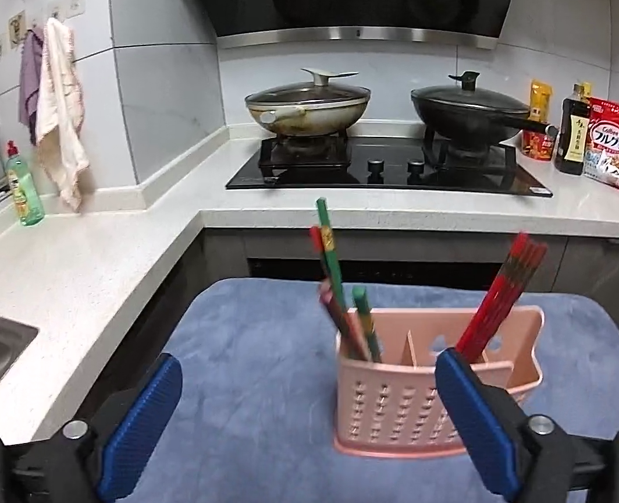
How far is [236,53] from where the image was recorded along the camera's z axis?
1054mm

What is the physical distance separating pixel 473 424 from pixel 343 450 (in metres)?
0.286

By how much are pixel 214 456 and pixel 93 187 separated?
0.663m

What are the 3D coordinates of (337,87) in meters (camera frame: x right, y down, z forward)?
(0.070, -0.411, 0.832)

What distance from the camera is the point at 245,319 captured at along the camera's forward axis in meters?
0.499

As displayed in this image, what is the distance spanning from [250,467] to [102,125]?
2.268 feet

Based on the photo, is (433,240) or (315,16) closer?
(433,240)

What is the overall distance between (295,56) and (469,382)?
1169 millimetres

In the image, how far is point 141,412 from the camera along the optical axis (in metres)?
0.078

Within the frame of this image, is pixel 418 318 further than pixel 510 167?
No

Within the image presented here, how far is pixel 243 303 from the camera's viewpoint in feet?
1.741

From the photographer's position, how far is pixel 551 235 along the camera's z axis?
25.26 inches

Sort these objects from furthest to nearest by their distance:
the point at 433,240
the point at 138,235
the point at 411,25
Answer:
1. the point at 411,25
2. the point at 433,240
3. the point at 138,235

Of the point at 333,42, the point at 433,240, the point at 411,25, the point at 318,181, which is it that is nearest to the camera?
the point at 433,240

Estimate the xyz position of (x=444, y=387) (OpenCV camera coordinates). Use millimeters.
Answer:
(43, 43, 103)

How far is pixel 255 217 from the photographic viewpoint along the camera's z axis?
69.3 centimetres

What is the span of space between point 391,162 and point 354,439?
719mm

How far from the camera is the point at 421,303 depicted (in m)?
0.508

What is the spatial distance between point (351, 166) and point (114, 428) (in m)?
0.841

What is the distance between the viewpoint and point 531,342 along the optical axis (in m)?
0.283

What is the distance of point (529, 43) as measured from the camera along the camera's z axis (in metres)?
0.895

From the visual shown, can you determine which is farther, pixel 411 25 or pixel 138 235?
pixel 411 25

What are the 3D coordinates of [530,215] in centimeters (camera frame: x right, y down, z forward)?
(44.6, -7.4, 62.1)
